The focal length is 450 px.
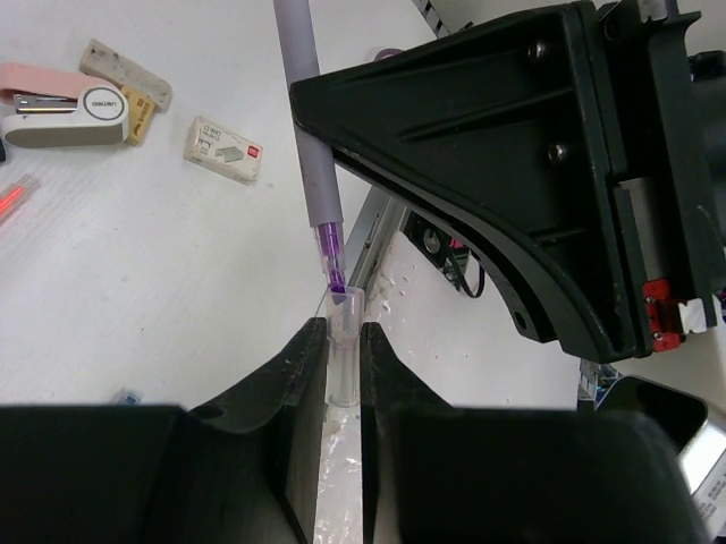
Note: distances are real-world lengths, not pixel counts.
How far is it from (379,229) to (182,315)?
0.23m

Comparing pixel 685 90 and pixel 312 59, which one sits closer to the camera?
pixel 685 90

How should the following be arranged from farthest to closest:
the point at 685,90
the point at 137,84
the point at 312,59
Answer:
the point at 137,84, the point at 312,59, the point at 685,90

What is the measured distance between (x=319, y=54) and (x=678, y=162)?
0.40 meters

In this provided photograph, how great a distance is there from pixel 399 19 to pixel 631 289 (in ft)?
1.76

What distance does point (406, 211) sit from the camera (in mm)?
493

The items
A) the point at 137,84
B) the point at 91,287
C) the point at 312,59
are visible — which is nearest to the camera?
the point at 312,59

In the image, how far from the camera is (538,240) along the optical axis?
124 millimetres

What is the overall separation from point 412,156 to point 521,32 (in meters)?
0.04

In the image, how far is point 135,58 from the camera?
30.7 centimetres

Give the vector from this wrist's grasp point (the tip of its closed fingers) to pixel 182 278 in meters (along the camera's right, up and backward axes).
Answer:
(-0.118, 0.017, -0.159)

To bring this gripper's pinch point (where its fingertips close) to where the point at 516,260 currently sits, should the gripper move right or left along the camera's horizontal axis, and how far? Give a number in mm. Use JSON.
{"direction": "right", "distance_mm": 53}

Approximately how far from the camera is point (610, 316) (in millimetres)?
121

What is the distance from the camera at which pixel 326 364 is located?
139 millimetres

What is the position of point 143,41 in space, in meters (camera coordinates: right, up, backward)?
(-0.154, 0.170, -0.313)

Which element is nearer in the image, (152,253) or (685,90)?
(685,90)

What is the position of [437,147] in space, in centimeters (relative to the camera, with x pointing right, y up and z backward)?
(2.3, 3.8, -13.0)

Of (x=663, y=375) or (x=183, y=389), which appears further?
(x=183, y=389)

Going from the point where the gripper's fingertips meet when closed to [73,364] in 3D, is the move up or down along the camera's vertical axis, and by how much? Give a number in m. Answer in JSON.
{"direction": "down", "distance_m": 0.033}

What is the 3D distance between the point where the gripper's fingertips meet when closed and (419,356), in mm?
343

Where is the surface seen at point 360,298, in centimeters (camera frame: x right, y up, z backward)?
(0.1, -0.7, -14.6)

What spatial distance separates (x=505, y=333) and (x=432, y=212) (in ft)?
1.65

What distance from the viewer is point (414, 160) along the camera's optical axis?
0.427 ft

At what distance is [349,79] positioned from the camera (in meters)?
0.13

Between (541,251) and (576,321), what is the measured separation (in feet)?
0.07

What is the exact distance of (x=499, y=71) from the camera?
0.13m

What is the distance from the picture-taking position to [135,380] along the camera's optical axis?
27.8 cm
